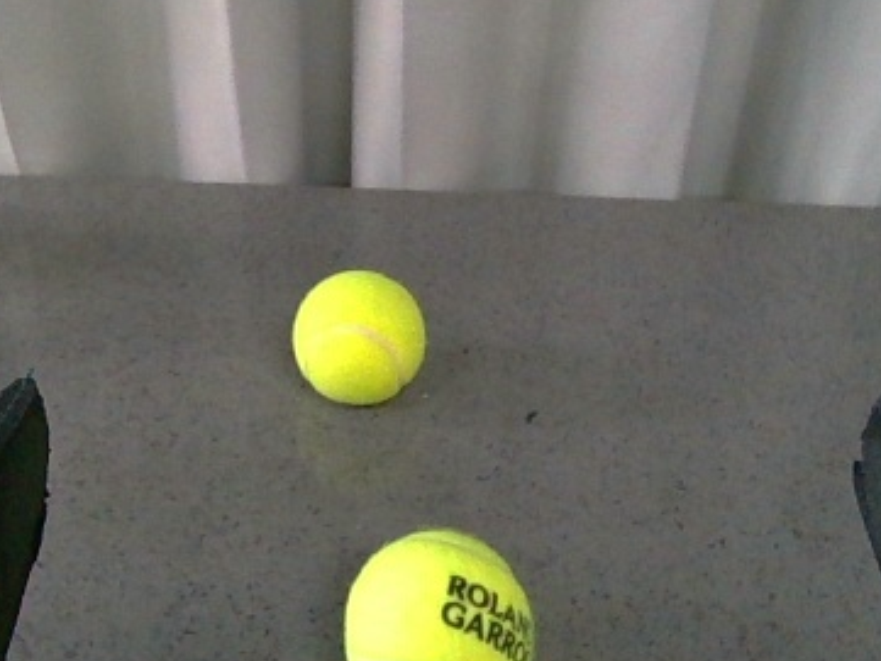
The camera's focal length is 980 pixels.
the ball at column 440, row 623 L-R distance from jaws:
2 centimeters to the right
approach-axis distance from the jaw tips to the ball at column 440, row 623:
14 centimeters
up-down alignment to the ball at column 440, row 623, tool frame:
22 centimeters down
